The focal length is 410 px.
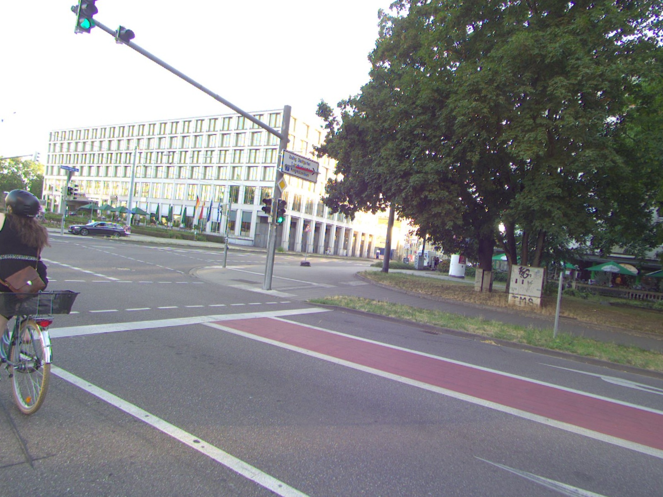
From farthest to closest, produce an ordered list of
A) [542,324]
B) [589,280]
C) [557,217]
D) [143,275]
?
1. [589,280]
2. [143,275]
3. [542,324]
4. [557,217]

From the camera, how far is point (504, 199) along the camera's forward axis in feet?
52.8

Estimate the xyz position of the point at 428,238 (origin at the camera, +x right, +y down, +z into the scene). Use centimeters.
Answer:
(459, -43, 1927)

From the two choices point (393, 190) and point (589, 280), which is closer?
point (393, 190)

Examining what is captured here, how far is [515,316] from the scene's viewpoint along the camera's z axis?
565 inches

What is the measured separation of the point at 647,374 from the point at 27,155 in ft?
127

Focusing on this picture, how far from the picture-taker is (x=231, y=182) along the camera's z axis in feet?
244

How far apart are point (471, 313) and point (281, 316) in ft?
23.9

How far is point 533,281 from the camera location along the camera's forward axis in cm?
1538

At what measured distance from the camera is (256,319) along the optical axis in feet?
28.8

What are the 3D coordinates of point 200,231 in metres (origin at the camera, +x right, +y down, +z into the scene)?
(-21.90, -2.66, 69.08)

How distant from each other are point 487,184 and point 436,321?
18.8 feet

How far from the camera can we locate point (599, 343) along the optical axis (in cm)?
1057

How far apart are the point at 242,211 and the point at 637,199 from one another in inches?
2504

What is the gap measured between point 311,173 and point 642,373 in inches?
448

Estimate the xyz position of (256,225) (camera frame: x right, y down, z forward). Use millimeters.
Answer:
(-12986, -3899, 70940)

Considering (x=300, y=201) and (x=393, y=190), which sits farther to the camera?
(x=300, y=201)

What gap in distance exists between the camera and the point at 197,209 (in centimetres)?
7914

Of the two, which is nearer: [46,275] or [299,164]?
[46,275]

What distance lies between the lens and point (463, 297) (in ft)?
55.7

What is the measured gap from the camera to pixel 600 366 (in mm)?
8423

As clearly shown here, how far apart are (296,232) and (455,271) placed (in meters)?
42.8

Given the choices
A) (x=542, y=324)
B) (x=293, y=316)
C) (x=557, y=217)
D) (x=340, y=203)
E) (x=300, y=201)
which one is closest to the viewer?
(x=293, y=316)
